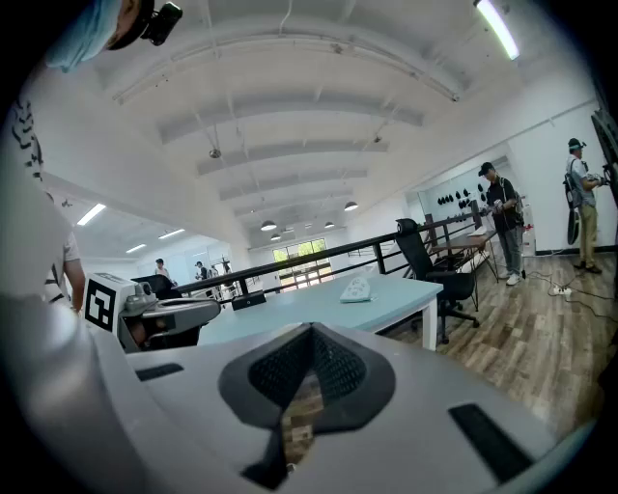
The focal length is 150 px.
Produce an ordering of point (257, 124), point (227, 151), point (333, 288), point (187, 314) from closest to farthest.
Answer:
point (187, 314)
point (333, 288)
point (257, 124)
point (227, 151)

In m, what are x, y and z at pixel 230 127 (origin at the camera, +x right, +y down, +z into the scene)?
(-1.704, -2.573, 2.329)

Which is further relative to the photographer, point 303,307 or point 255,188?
point 255,188

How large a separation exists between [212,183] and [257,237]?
3325mm

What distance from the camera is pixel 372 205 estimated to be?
5.985m

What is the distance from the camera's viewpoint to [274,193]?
207.76 inches

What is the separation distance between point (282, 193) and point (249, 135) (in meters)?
2.751

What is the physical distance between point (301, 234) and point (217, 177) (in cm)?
412.4

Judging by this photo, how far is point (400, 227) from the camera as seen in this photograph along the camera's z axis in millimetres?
1347

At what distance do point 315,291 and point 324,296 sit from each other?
0.180 metres

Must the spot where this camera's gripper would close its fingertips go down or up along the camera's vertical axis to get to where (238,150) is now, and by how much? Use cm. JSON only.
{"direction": "up", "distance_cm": 256.2}

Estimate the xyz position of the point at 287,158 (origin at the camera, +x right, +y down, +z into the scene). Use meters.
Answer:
(-0.692, -2.671, 3.881)

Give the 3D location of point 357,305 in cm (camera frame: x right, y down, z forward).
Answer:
(21.6, 26.0, 62.9)

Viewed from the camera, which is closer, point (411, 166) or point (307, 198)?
point (411, 166)

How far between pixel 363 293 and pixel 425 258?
1.180m

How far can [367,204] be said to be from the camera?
6200mm

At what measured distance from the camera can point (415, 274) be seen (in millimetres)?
1203

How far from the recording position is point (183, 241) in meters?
4.737

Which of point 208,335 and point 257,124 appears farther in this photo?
point 257,124

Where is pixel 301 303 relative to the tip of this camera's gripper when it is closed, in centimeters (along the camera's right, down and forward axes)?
(-4.7, 27.8, 74.5)

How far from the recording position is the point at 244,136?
8.954 feet

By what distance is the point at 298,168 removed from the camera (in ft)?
14.609

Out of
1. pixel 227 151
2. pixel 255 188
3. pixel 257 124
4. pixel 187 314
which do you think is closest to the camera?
pixel 187 314

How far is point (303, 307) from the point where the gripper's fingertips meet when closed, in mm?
726

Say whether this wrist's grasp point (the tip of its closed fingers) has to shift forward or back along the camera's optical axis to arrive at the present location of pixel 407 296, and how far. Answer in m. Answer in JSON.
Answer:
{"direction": "forward", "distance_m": 0.446}

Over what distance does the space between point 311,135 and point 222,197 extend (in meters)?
3.490

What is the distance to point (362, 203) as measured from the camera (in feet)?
21.237
